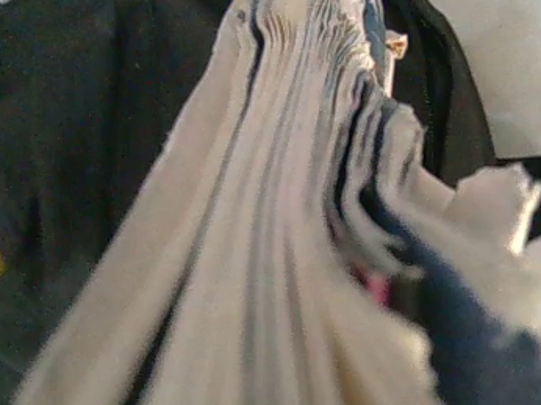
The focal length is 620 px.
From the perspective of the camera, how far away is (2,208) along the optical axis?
0.372 meters

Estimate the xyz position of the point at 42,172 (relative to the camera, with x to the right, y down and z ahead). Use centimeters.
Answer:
(-12.6, -1.6, 35.4)

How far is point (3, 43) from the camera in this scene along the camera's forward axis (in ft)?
1.414

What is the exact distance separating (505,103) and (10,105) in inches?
11.60

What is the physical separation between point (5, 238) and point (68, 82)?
0.097 m

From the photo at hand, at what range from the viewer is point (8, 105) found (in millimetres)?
397

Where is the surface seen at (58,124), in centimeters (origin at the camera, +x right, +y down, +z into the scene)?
(-11.9, -4.4, 36.0)

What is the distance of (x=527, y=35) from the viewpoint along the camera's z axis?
1.075 feet

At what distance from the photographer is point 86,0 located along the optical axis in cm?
39.5

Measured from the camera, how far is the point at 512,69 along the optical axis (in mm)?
328

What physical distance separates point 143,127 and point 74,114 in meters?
0.044

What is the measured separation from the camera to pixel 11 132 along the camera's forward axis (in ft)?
1.261

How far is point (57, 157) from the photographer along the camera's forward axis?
35.2 cm

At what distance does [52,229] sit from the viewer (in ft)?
1.115

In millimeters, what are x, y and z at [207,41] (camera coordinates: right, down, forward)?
(-33, -84, 333)
